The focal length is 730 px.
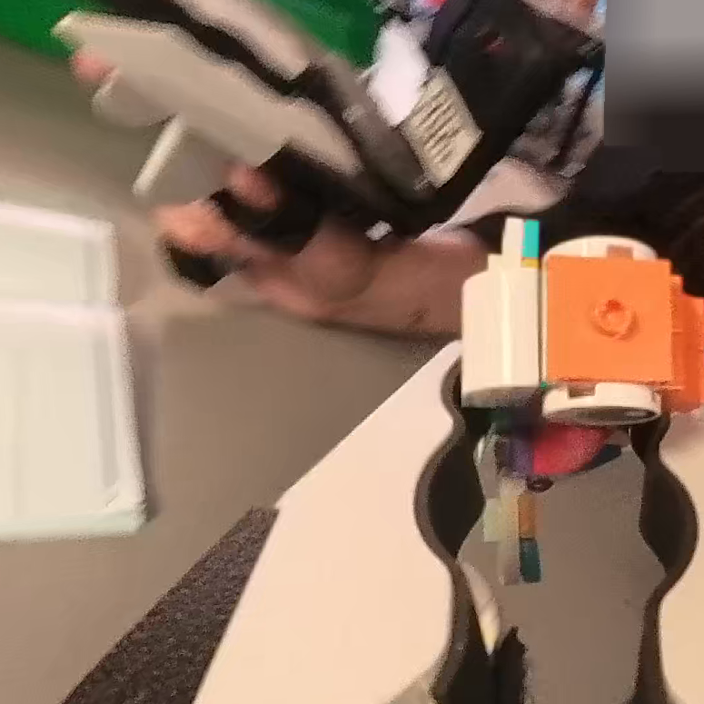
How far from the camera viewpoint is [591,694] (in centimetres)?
22.6

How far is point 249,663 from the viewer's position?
0.249 feet

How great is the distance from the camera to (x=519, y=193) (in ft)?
2.393

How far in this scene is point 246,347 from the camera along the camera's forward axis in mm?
359

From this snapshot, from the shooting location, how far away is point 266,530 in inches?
3.73

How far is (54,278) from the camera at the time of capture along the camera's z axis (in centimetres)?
34.8

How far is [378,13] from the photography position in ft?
2.382
